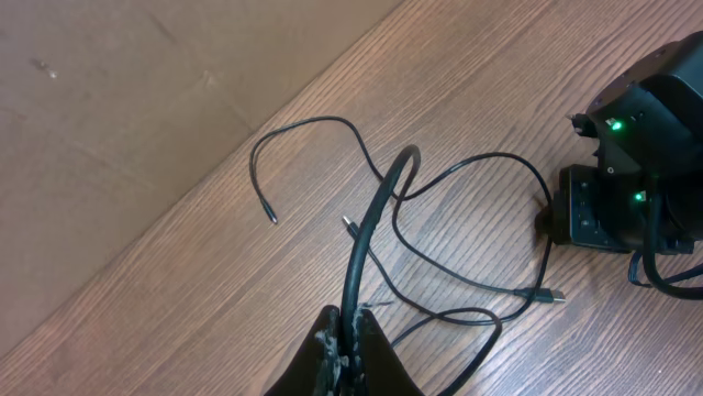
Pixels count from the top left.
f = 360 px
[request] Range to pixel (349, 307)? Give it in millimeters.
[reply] Roughly 95 mm.
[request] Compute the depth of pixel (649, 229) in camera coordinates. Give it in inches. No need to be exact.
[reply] 10 in from the camera.
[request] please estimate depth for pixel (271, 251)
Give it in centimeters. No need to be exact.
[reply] It's roughly 44 cm from the lens.
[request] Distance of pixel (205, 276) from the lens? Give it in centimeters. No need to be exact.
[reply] Estimated at 45 cm.
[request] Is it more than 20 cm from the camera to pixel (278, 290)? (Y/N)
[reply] Y
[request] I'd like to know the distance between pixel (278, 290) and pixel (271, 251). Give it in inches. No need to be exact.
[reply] It comes to 2 in.
